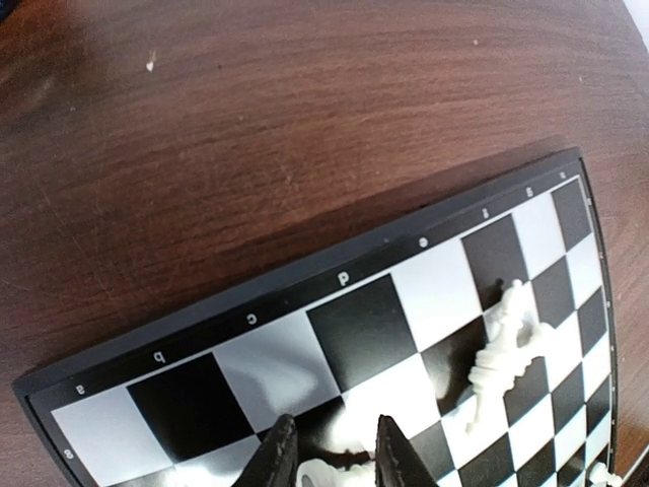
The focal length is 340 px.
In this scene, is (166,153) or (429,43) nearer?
(166,153)

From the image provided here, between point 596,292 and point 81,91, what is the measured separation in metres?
0.265

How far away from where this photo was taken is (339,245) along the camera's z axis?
11.0cm

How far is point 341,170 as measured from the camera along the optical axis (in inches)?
4.98

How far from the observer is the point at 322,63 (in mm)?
125

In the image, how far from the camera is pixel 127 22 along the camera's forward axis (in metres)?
0.101

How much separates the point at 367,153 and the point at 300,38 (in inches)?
2.27

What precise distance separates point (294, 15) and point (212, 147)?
70 mm

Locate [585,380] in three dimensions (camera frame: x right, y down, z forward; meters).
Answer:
(0.145, 0.073, 0.150)

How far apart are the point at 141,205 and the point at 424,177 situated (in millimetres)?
110

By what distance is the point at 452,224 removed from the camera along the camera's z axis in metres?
0.121

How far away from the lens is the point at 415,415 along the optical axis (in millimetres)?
116

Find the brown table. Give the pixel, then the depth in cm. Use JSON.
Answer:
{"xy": [254, 122], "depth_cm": 11.7}

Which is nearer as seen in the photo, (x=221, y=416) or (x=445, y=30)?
(x=221, y=416)

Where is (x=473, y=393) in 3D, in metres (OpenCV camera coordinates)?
(0.057, 0.057, 0.124)

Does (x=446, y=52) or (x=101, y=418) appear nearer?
(x=101, y=418)

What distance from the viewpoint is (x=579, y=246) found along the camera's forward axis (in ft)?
0.481

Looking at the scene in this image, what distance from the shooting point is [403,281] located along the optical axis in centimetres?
11.5
